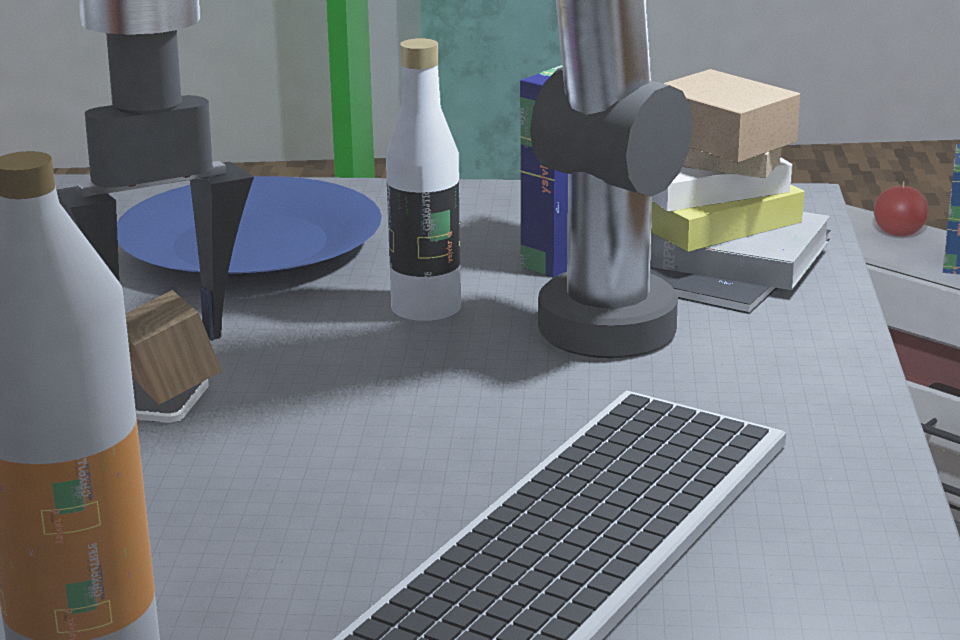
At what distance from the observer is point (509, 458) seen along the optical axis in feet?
4.09

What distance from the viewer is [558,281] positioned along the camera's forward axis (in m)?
1.45

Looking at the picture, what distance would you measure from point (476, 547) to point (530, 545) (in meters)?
0.03

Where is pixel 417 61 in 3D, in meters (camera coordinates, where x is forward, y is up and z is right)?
(1.387, 0.206, -0.050)

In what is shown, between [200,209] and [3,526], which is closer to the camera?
[3,526]

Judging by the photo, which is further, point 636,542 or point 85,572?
point 636,542

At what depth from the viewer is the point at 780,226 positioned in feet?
5.08

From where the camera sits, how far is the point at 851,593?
1085 millimetres

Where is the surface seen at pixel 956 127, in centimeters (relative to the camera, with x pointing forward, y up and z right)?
(452.6, 50.1, 124.1)

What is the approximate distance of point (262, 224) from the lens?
1.66 metres

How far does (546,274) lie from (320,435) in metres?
0.34

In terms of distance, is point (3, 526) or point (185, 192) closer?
point (3, 526)

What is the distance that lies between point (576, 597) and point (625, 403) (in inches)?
10.26

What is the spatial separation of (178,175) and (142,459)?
30.2 cm

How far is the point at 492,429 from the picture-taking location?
4.223 feet

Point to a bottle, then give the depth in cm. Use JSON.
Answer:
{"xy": [66, 429], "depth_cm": 92.6}

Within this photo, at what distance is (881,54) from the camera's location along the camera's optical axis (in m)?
4.43

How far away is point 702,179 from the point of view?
1.50 meters
